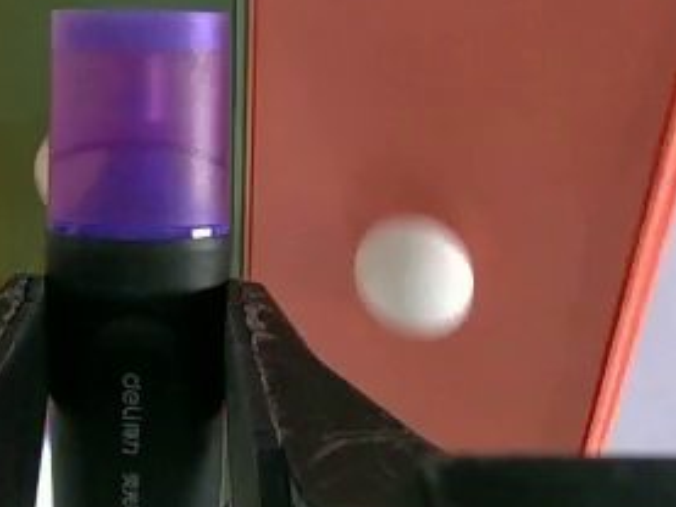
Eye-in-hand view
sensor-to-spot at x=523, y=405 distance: 191 mm
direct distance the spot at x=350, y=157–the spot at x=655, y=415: 408 mm
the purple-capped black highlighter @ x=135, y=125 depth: 128 mm
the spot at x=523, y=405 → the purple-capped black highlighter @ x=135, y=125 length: 100 mm
